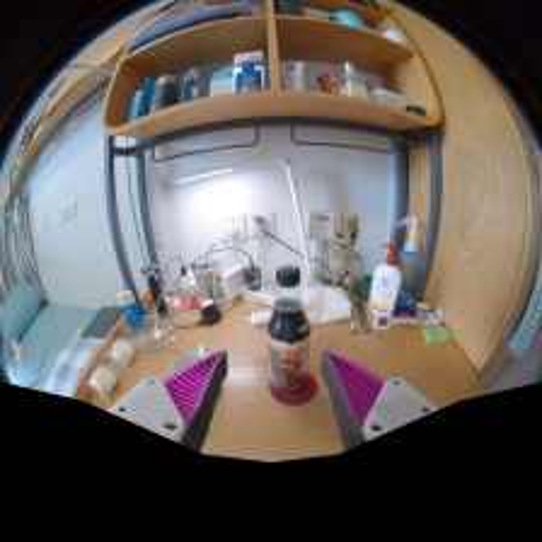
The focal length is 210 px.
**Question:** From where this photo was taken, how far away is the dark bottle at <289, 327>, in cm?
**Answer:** The camera is 27 cm from the dark bottle at <289, 327>.

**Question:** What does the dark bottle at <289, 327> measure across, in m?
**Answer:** Somewhere near 0.05 m.

